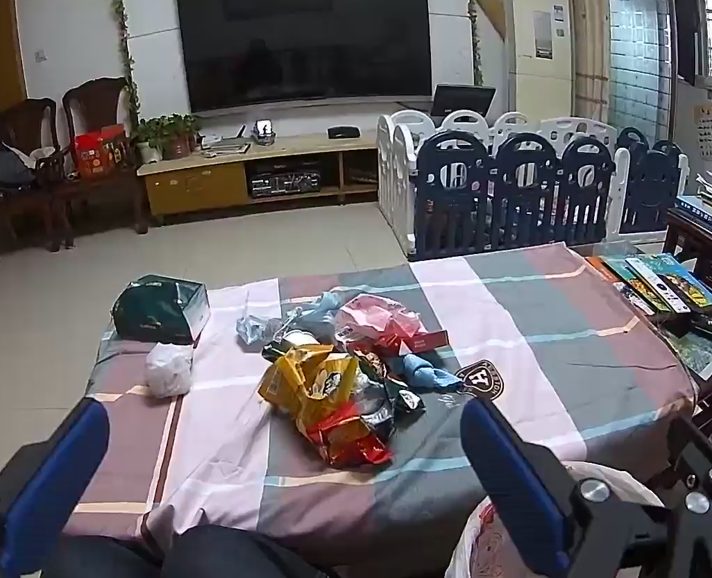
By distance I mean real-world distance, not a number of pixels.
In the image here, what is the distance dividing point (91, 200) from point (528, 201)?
2.834 m

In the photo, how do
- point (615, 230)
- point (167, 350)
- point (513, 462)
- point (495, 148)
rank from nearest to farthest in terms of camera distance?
point (513, 462), point (167, 350), point (495, 148), point (615, 230)

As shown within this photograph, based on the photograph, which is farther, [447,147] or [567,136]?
[567,136]

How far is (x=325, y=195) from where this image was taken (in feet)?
8.934

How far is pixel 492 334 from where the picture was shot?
68.6 cm

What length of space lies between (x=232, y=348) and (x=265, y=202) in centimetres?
211.3

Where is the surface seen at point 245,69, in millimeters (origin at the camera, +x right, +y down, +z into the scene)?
(-676, -1433, 2448)

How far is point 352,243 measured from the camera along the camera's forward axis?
2181 millimetres

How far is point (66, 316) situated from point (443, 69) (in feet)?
9.329

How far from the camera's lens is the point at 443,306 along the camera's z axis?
76.7cm

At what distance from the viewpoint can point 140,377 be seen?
588 mm

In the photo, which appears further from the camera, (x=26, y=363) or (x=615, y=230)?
(x=615, y=230)

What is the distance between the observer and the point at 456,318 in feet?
2.406

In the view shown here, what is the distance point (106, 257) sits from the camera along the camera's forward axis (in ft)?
7.064

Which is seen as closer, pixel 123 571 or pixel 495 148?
pixel 123 571

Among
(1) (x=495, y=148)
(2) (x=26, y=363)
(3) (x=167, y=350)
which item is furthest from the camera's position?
(1) (x=495, y=148)

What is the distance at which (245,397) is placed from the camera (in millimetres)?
563

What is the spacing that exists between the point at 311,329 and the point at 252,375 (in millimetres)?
113

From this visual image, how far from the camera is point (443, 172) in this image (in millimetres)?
1776

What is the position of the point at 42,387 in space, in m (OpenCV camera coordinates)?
(-1.149, 0.384, 1.245)

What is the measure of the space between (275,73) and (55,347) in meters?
2.116

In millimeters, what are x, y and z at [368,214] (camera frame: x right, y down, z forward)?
(81, -442, 2531)

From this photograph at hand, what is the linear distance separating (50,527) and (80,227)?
3120 millimetres
